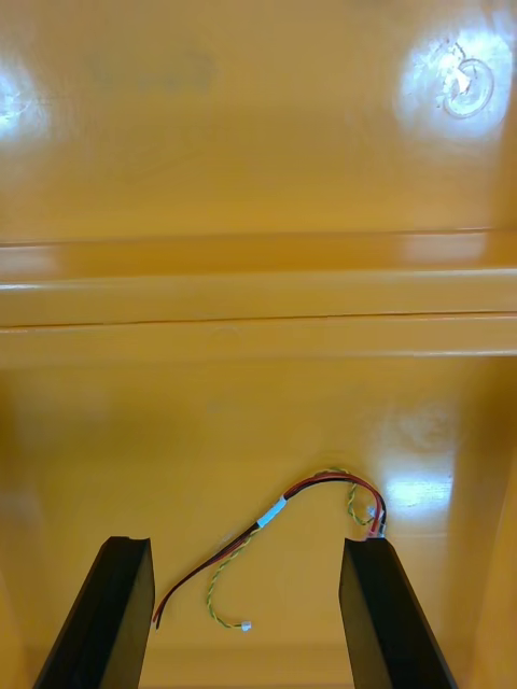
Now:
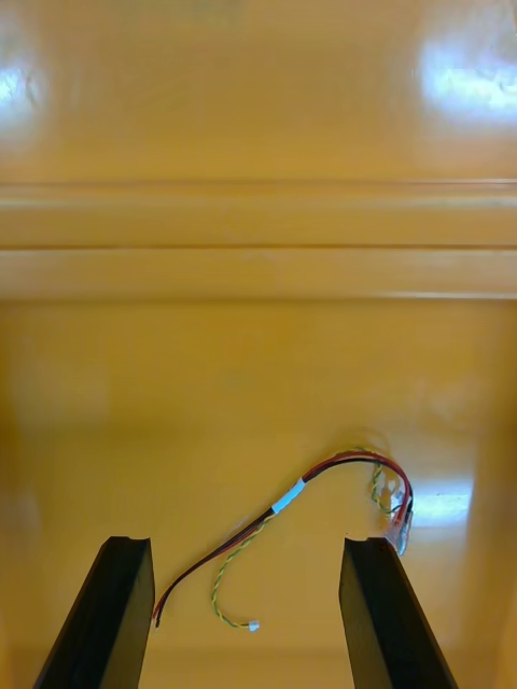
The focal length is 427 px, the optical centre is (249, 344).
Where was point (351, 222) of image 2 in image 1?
[303, 298]
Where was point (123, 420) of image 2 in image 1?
[118, 448]
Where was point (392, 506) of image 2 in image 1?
[367, 519]
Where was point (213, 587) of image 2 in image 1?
[208, 592]
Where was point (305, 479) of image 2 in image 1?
[286, 497]
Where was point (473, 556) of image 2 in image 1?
[445, 560]
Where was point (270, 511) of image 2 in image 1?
[256, 526]
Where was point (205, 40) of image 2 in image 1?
[177, 112]
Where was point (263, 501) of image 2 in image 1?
[249, 516]
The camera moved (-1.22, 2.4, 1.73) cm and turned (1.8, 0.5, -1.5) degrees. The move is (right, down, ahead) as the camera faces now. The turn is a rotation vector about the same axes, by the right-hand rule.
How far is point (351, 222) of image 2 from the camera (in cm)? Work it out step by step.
In image 1: (303, 298)
Lens distortion: small
Without the rotation = (303, 298) rotated by (-1.8, -0.5, 1.5) degrees = (300, 313)
Parallax in y = 313 - 222 = 91 px
Pixels from centre = 313 - 344 = -31 px
Depth = (focal length · move down - pixels from centre · move ahead) / parallax = (427 · 2.4 - (-31) · 1.73) / 91 = (1024.8 - (-53.63)) / 91 = 1078.43 / 91 = 11.9 cm
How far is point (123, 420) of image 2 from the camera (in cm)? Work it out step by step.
In image 1: (118, 448)
Lens distortion: small
Without the rotation = (118, 448) rotated by (-1.8, -0.5, 1.5) degrees = (110, 459)
Parallax in y = 459 - 420 = 39 px
Pixels from centre = 459 - 344 = 115 px
Depth = (focal length · move down - pixels from centre · move ahead) / parallax = (427 · 2.4 - 115 · 1.73) / 39 = (1024.8 - 198.95) / 39 = 825.85 / 39 = 21.2 cm
